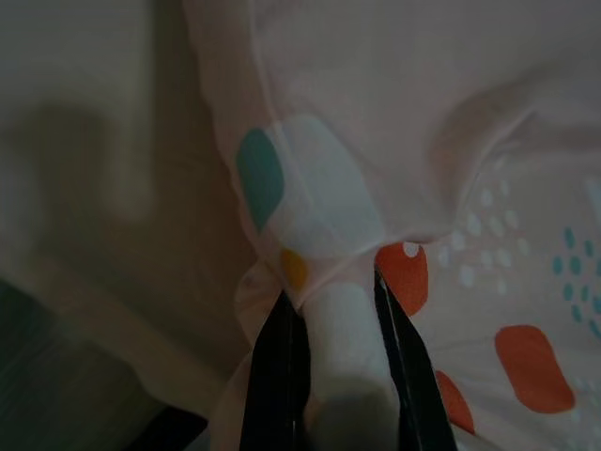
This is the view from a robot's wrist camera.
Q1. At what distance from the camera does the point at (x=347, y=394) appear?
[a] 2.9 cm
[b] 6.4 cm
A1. b

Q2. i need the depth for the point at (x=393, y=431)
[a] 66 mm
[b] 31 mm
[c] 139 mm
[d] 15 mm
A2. a

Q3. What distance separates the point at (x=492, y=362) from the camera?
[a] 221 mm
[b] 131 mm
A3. b

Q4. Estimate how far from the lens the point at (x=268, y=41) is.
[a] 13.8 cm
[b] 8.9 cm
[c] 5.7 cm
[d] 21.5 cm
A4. b

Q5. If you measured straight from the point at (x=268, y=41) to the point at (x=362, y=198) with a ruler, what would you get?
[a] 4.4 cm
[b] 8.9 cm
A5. a

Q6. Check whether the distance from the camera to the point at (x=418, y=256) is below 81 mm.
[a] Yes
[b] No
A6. b

